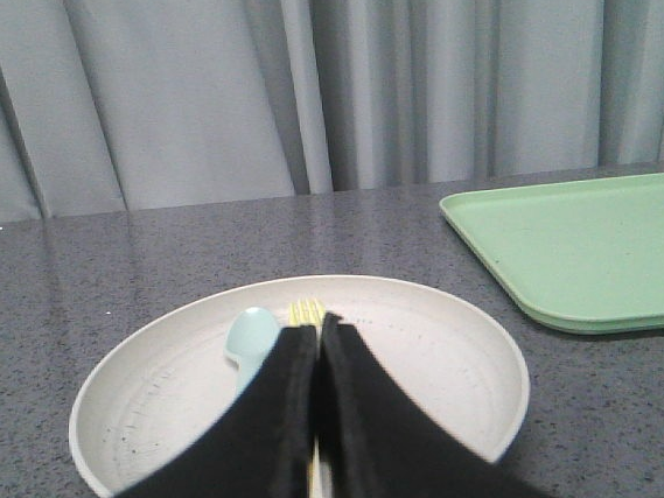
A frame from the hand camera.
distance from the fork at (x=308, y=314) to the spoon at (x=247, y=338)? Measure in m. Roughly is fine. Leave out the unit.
0.04

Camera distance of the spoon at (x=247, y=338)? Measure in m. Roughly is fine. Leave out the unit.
0.33

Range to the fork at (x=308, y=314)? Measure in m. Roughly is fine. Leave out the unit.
0.35

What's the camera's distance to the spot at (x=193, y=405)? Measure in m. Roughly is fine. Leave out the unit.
0.29

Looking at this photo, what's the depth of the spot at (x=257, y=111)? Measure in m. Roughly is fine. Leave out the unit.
0.62

